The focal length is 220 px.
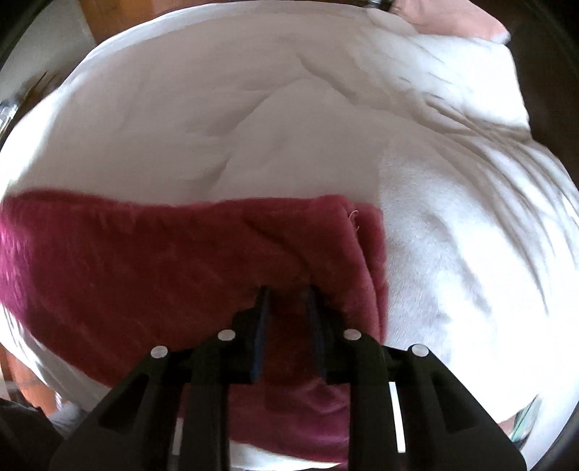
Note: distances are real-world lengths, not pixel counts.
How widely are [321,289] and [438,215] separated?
0.110m

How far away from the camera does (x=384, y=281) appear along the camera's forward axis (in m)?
0.131

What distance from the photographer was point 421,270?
14.2cm

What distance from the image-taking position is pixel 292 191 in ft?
0.566

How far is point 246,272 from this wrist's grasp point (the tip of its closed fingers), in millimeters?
31

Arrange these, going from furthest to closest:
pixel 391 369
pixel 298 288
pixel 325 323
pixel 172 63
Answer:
pixel 172 63 → pixel 298 288 → pixel 325 323 → pixel 391 369

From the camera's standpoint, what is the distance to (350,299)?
0.110 meters

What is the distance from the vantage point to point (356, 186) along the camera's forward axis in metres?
0.162

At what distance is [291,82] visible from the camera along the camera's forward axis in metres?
0.251

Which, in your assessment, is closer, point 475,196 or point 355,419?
point 355,419

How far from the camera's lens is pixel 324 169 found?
175 millimetres

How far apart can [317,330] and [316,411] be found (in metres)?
0.064

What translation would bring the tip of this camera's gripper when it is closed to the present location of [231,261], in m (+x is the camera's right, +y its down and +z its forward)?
(-0.036, -0.024, 0.004)

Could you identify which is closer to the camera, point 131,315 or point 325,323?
point 325,323

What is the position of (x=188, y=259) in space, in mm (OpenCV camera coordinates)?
(-66, 13, 136)

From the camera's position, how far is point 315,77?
0.850 feet

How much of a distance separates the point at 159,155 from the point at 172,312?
178mm

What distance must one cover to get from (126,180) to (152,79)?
19.8 cm

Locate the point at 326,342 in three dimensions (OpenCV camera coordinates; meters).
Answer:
(0.015, 0.040, 0.080)

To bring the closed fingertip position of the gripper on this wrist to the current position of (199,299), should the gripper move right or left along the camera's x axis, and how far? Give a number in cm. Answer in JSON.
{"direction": "left", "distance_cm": 5.7}

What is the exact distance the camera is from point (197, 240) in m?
0.138

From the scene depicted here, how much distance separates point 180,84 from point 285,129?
190 mm

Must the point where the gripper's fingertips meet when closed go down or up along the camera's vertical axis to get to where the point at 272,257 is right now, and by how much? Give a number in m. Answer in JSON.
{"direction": "up", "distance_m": 0.026}

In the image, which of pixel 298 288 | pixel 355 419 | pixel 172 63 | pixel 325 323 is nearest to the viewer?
pixel 355 419

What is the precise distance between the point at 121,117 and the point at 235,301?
0.336 meters

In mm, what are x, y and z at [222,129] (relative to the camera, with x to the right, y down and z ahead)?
(-75, -123, 222)

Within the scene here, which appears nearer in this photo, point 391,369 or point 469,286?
point 391,369
